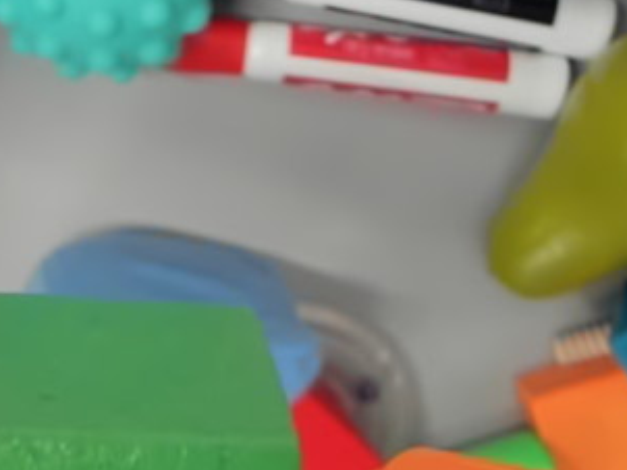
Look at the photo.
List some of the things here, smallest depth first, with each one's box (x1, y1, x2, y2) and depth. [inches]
- blue plastic object: [27, 229, 322, 401]; 11.7 in
- red dry erase marker: [172, 19, 571, 119]; 12.1 in

